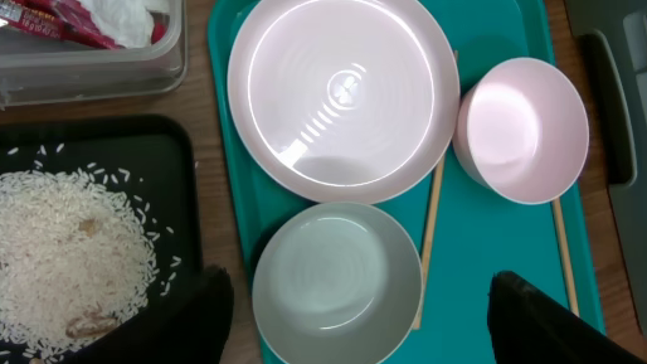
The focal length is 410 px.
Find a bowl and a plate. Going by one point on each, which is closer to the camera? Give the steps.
Bowl: at (521, 124), depth ≈ 37.8 cm
Plate: at (343, 76), depth ≈ 33.6 cm
Comparison: 33.6 < 37.8
Answer: plate
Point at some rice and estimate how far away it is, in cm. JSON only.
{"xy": [54, 247], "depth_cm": 26.5}
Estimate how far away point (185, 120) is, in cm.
30.4
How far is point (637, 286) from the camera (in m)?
0.399
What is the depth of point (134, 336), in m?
0.061
